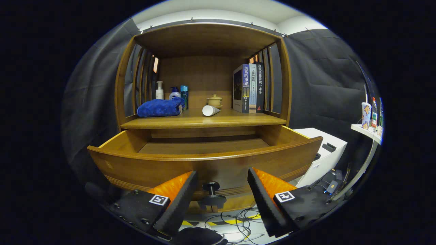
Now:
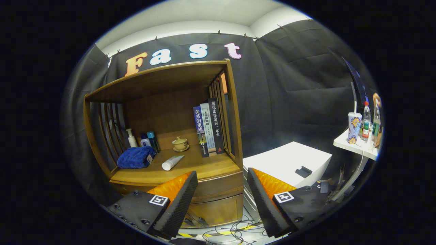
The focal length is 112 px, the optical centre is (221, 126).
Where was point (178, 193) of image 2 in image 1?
on the gripper
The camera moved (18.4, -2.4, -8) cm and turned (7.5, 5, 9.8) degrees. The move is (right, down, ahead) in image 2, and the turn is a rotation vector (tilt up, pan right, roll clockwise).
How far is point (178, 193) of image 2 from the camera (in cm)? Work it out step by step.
Match in image 1: it moves with the camera, so can't triangulate
Depth by eye ≈ 8.3 cm
